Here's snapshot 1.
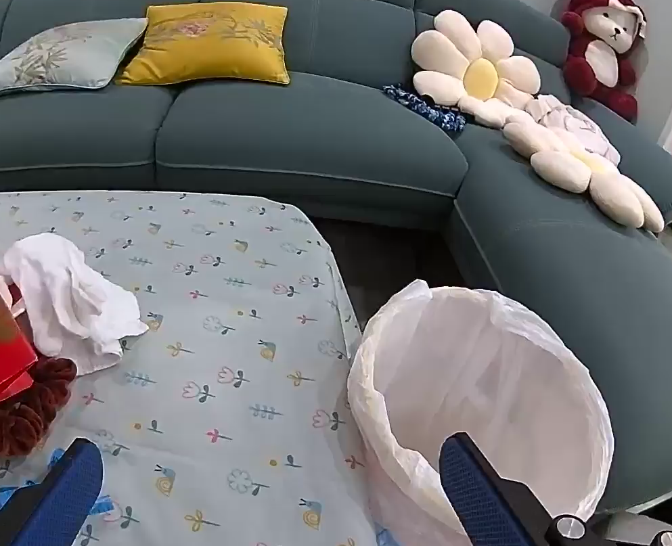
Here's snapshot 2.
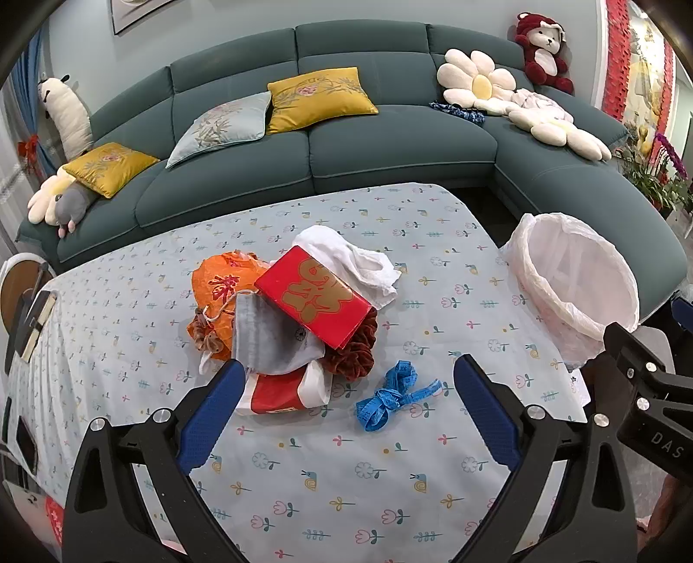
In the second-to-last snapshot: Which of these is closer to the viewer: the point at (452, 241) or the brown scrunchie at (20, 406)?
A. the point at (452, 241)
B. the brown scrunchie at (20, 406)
B
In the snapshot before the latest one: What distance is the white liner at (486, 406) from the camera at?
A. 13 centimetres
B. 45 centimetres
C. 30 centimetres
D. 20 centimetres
B
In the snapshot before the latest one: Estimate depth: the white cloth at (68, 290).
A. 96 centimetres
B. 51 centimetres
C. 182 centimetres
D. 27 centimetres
D
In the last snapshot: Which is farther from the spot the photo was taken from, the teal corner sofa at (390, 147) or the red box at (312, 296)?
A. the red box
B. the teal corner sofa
B
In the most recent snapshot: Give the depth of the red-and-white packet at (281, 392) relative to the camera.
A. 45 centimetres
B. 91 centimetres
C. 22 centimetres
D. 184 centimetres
C
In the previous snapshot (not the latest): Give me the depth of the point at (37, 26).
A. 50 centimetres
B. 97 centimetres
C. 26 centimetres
B
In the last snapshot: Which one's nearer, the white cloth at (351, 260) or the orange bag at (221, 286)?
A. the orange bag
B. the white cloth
A
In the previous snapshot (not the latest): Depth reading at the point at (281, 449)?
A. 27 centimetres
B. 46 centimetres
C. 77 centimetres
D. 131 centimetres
A
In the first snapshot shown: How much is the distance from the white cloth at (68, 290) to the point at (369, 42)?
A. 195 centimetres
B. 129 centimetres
B
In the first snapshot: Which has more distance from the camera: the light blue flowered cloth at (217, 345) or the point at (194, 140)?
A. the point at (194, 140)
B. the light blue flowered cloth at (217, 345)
A
